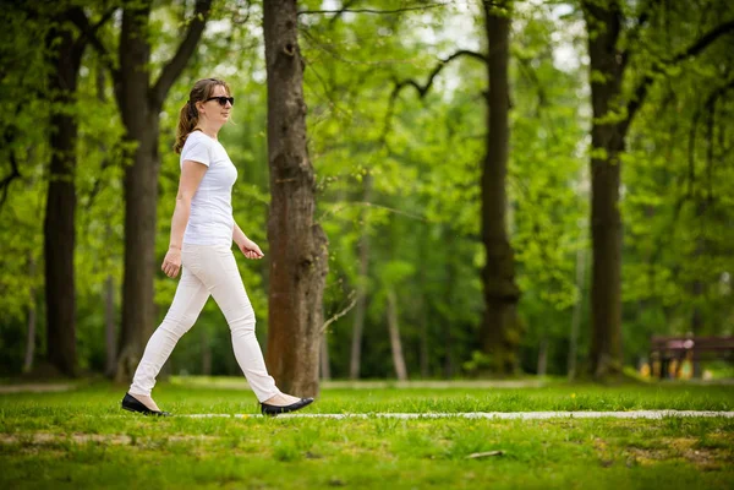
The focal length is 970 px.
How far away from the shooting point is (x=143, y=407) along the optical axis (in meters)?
7.53

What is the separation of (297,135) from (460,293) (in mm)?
39023

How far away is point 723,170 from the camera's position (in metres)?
23.4

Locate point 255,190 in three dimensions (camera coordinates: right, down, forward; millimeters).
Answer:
(-1536, -747, 13266)

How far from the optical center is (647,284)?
33750 millimetres

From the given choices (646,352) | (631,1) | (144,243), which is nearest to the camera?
(144,243)

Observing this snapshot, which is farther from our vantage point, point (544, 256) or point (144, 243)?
point (544, 256)

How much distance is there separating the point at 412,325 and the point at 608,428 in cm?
4471

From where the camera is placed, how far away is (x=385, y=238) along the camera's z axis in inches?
1948

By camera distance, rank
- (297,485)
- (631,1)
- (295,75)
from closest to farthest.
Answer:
(297,485)
(295,75)
(631,1)

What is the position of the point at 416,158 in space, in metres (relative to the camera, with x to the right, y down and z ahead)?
(1.42, -2.47, 27.70)

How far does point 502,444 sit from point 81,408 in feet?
12.9

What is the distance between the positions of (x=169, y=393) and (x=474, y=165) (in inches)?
482

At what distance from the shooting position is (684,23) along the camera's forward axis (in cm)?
2103

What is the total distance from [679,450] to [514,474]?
1439 millimetres

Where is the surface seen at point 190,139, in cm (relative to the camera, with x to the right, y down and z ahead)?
(-133, -80, 727)

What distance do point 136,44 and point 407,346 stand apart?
35.7 metres

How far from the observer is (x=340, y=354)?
177 ft

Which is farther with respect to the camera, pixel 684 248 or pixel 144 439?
pixel 684 248

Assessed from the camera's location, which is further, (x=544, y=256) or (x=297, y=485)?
(x=544, y=256)

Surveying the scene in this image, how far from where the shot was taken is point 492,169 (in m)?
21.3

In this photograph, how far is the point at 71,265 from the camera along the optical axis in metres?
21.9

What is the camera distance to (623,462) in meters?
6.34
